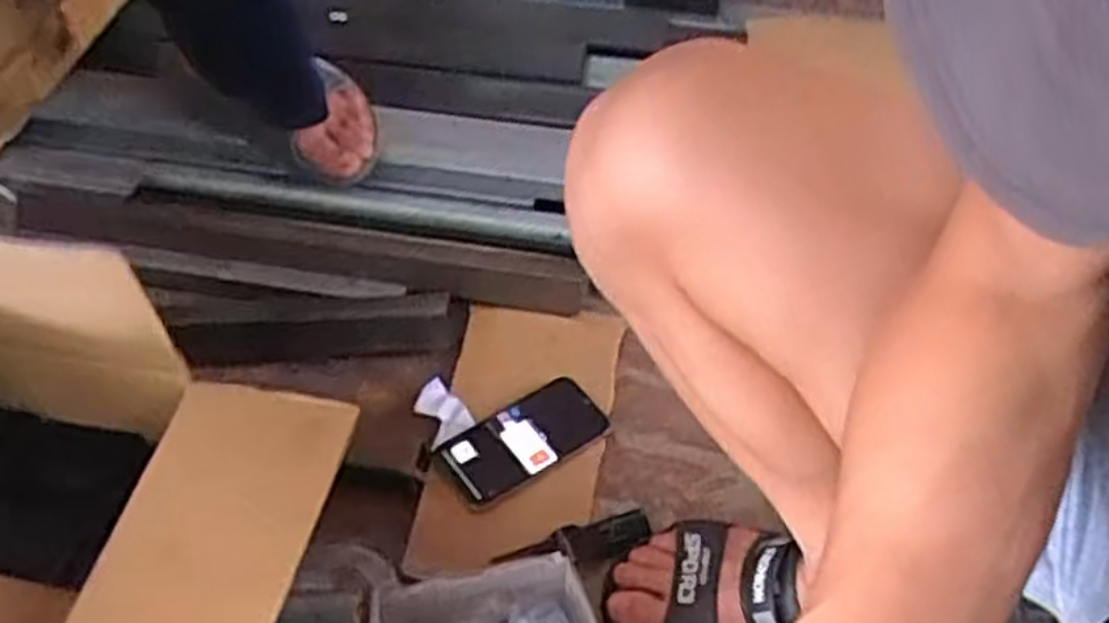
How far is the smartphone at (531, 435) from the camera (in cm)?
82.1
